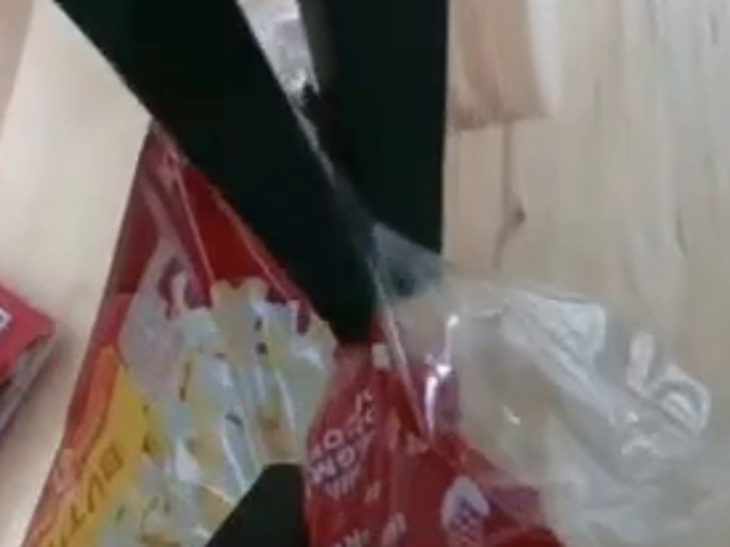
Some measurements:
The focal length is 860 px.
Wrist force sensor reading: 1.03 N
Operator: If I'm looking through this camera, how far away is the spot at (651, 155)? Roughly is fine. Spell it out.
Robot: Seven inches
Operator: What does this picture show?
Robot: Dark gripper fingers are at a red and yellow printed package with clear plastic wrap, above a pale wooden surface.
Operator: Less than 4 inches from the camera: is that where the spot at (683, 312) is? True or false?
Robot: False
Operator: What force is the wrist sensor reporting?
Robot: 1.03 N
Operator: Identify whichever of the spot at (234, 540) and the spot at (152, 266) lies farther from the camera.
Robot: The spot at (152, 266)
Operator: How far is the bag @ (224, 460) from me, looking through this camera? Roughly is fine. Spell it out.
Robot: Five inches
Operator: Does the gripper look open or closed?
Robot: Closed, or nearly so
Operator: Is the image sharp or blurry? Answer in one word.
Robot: Blurry
